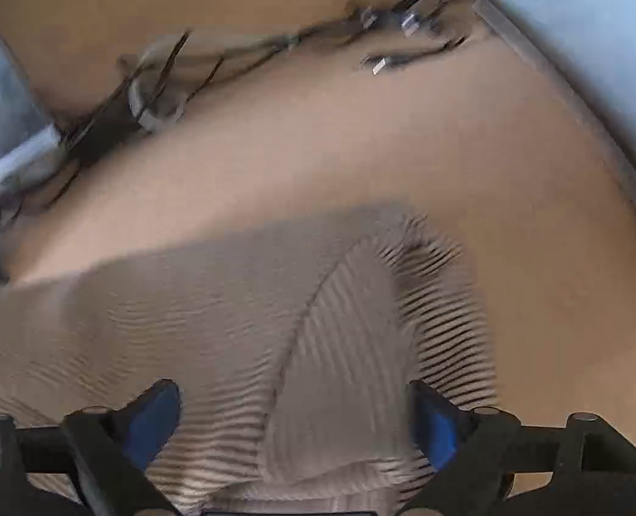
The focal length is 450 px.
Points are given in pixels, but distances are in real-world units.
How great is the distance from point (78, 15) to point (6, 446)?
0.52 m

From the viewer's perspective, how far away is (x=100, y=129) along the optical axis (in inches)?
18.19

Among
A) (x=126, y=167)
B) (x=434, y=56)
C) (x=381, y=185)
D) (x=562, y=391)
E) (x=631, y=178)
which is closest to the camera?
(x=562, y=391)

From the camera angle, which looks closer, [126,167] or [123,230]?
[123,230]

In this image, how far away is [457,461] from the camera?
7.0 centimetres

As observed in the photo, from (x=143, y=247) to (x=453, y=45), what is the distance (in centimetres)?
30.9

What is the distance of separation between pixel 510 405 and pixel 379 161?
17.7 cm

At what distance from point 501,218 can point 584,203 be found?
0.05 m

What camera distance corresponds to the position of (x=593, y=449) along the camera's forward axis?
74mm

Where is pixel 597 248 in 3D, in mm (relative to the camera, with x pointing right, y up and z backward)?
(137, 6, -192)

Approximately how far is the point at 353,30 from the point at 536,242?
323 mm

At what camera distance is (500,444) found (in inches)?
2.94

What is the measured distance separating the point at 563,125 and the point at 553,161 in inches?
1.45

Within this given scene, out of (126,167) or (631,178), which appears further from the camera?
(126,167)

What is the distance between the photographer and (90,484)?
0.06 metres

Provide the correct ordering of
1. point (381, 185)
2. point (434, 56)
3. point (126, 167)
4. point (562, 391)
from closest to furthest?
point (562, 391) → point (381, 185) → point (434, 56) → point (126, 167)

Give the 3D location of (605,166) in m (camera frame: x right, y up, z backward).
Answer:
(0.165, 0.054, -0.219)

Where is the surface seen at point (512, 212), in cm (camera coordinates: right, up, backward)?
(10.3, 2.5, -22.5)

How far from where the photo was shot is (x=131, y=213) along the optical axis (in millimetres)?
370

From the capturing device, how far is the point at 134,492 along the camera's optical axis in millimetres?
59

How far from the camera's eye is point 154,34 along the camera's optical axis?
1.449ft

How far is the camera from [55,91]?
485 millimetres
